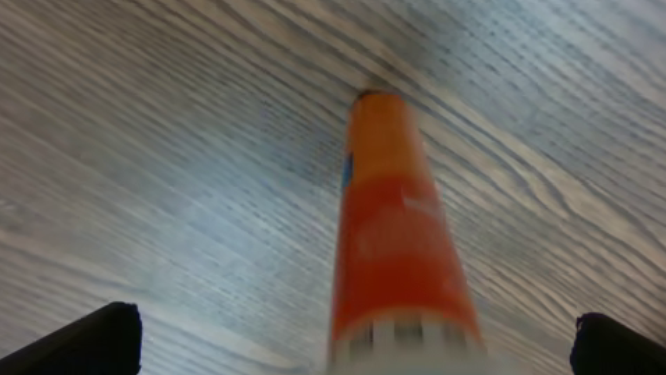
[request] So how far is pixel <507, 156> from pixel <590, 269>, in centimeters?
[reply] 7.4
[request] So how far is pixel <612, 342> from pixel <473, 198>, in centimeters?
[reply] 11.5
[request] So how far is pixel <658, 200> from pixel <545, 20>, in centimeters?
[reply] 9.7
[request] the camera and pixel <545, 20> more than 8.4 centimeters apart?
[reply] Yes
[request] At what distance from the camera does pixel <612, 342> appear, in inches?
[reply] 3.2
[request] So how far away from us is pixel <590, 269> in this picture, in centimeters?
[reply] 20.7
